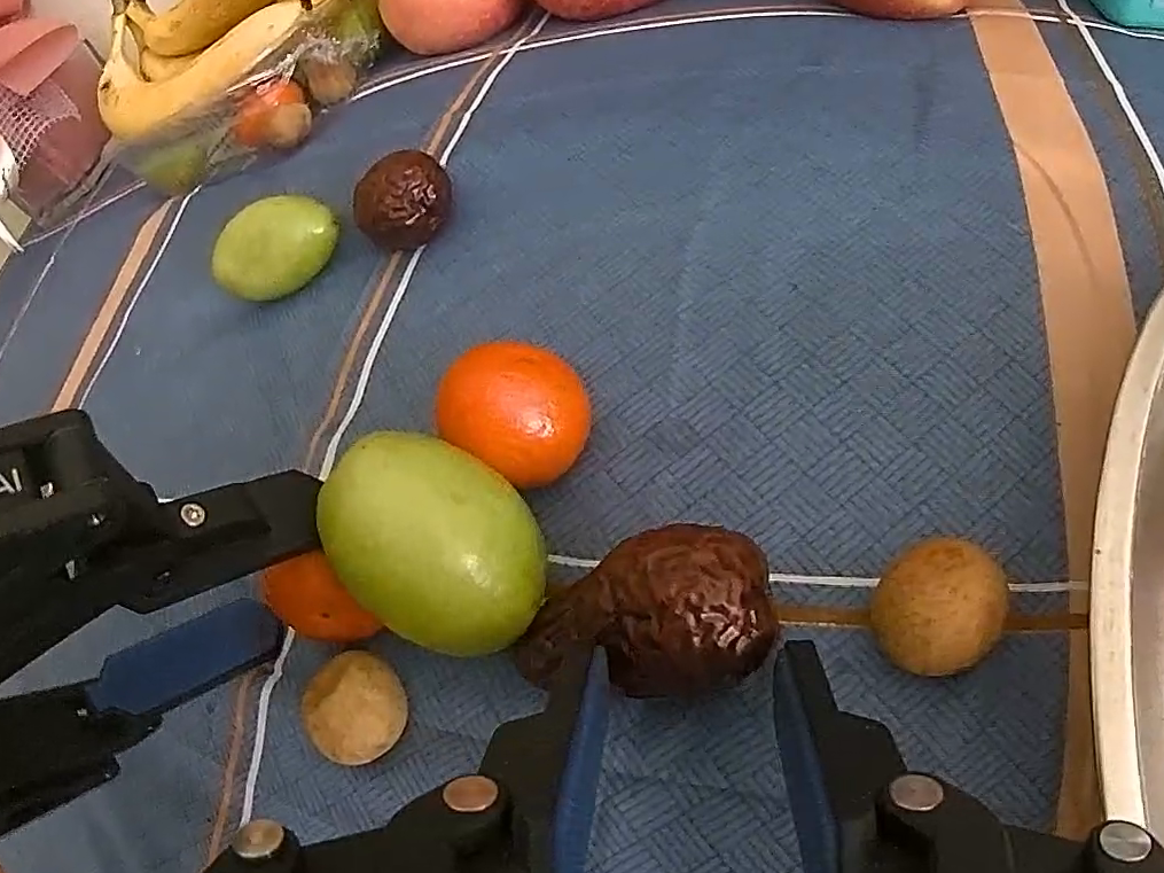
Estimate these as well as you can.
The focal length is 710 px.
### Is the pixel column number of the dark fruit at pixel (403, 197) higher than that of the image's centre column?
No

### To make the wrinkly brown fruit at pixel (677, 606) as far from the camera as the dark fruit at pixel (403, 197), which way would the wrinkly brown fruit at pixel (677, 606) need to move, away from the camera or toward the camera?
Away from the camera

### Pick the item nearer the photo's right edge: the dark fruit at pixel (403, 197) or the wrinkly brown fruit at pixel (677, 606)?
The wrinkly brown fruit

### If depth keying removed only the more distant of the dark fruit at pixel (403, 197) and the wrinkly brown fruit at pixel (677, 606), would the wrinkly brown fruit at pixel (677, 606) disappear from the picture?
No

